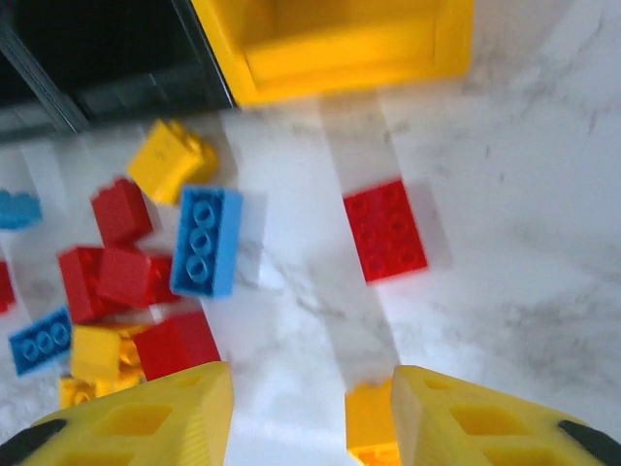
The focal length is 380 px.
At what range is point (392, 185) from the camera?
0.613 feet

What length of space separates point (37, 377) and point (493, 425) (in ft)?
1.123

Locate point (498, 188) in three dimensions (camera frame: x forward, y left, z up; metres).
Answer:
(0.191, -0.094, 0.024)

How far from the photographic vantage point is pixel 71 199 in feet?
0.966

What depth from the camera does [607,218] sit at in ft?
0.572

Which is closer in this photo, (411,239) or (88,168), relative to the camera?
(411,239)

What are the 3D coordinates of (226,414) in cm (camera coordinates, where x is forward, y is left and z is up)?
(8.9, 2.0, -4.1)

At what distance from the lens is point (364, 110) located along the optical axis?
0.713 feet

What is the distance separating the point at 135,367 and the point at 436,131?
233mm

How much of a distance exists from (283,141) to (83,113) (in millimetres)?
130

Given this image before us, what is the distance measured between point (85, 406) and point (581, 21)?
0.806 ft

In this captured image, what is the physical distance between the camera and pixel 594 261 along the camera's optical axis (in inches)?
6.89

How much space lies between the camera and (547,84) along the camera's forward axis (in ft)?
0.610

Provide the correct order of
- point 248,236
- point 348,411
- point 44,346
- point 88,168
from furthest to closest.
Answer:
1. point 88,168
2. point 44,346
3. point 248,236
4. point 348,411

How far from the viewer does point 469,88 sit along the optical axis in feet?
0.651

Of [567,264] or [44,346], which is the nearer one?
[567,264]

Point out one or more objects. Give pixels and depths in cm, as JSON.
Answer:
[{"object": "lone red brick", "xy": [384, 230], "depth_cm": 18.8}]

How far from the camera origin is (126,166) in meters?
0.277
